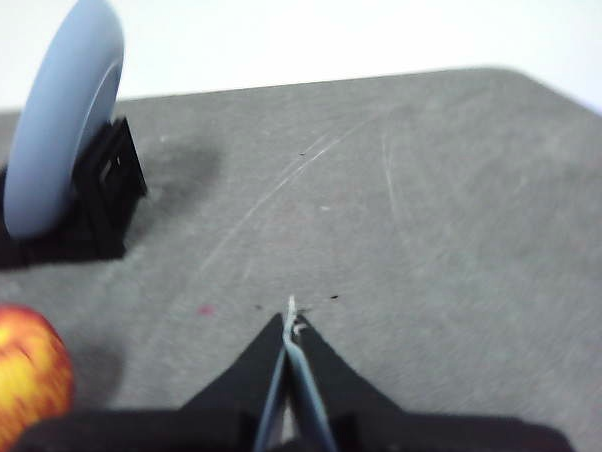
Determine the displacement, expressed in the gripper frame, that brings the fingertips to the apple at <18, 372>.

0.123 m left, 0.059 m down, 0.054 m forward

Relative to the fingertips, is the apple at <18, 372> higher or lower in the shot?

Lower

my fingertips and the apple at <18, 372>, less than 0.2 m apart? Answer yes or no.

Yes

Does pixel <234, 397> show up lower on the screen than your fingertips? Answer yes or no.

Yes

